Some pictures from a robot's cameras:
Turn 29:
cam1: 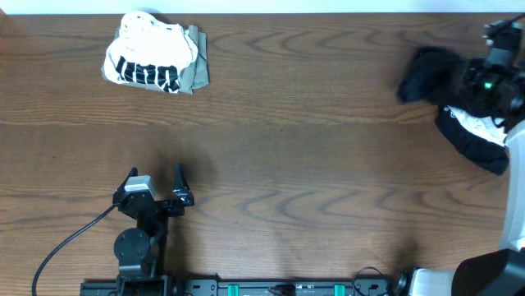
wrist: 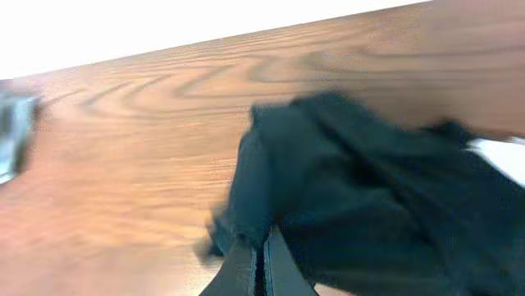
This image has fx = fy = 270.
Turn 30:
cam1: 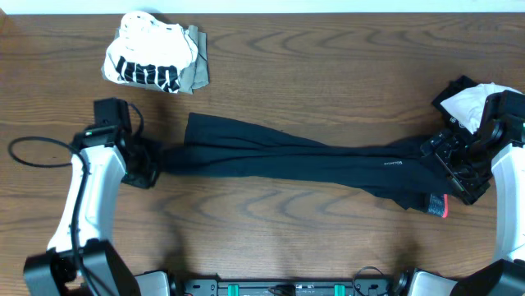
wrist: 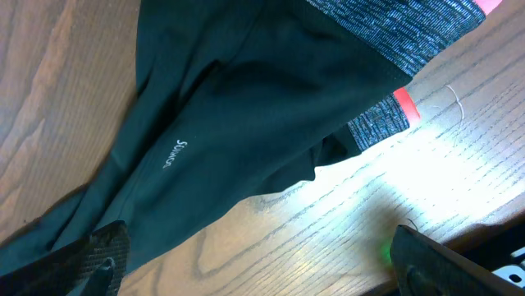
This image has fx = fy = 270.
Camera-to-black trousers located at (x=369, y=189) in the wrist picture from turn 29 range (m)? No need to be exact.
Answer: Roughly 0.30 m
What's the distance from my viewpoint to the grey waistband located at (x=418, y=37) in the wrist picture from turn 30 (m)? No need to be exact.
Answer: Roughly 0.12 m
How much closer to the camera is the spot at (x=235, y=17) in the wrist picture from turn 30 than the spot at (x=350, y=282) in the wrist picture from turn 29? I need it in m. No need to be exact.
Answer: 0.09 m
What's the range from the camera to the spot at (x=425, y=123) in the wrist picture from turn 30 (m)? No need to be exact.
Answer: Roughly 0.20 m
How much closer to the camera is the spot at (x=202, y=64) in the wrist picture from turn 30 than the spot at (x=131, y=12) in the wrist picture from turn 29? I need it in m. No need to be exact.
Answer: 0.22 m
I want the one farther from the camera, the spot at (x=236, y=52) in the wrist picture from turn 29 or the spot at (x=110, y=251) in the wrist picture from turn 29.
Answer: The spot at (x=236, y=52) in the wrist picture from turn 29
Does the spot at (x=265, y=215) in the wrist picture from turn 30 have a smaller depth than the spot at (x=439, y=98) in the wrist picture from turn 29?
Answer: Yes
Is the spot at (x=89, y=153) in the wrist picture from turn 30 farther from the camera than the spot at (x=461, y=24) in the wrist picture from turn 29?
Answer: No
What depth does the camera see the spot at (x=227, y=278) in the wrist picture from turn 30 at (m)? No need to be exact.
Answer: Roughly 0.32 m
